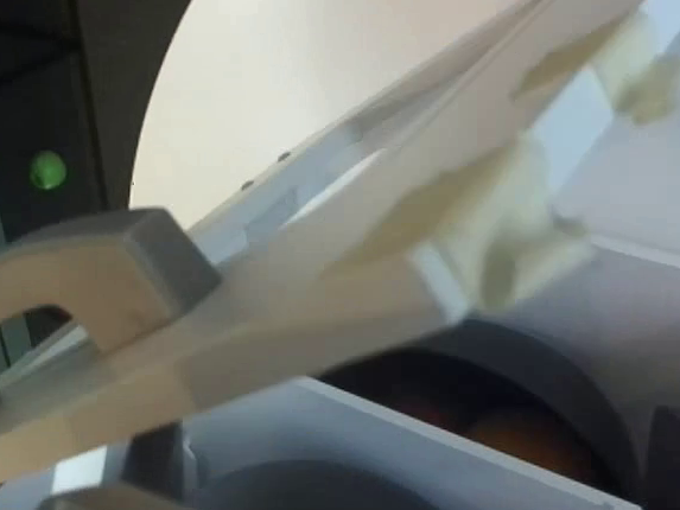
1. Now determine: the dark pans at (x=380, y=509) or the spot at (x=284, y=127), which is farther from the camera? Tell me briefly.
Looks like the spot at (x=284, y=127).
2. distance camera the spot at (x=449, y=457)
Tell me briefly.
The camera is 297 millimeters from the spot at (x=449, y=457).
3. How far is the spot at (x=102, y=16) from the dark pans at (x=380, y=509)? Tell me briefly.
About 1483 millimeters.
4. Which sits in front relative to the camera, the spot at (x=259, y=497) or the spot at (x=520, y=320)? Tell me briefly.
The nearer one is the spot at (x=259, y=497).
